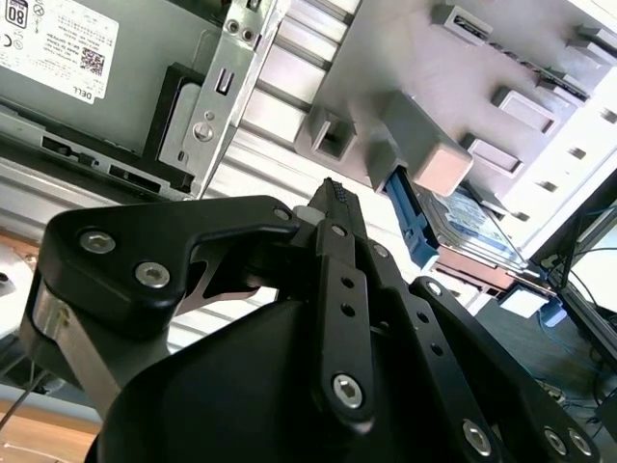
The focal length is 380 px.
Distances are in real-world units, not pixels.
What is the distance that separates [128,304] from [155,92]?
0.489ft

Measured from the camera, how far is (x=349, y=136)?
1.056 feet

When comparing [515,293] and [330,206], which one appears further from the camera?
[515,293]

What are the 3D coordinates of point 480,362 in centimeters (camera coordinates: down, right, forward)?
(3.4, 4.4, 9.6)

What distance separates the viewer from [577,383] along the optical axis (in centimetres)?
183.6

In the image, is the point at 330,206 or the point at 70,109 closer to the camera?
the point at 330,206

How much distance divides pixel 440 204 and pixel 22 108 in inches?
10.72

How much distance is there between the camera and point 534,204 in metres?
0.400

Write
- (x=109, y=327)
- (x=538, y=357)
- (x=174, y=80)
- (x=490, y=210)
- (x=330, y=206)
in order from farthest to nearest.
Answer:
(x=538, y=357) > (x=490, y=210) > (x=174, y=80) > (x=330, y=206) > (x=109, y=327)

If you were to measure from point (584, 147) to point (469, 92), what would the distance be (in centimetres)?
13.8

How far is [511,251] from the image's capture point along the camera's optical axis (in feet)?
0.932

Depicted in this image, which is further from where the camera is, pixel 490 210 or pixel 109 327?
pixel 490 210

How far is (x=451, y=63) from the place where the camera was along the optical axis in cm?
32.0

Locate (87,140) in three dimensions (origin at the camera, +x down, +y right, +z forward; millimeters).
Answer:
(-46, -113, 194)

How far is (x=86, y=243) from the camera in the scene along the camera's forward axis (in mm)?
73

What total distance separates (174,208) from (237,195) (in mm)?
305

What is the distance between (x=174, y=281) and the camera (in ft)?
0.245

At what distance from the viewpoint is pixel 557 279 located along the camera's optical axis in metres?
1.148

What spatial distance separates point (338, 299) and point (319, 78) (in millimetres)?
287

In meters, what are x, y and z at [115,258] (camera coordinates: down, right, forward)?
(0.006, -0.037, 0.073)

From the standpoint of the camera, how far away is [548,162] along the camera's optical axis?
1.229 ft

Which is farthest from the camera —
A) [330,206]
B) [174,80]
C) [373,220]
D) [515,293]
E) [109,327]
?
[373,220]

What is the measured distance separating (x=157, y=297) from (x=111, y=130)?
6.24 inches
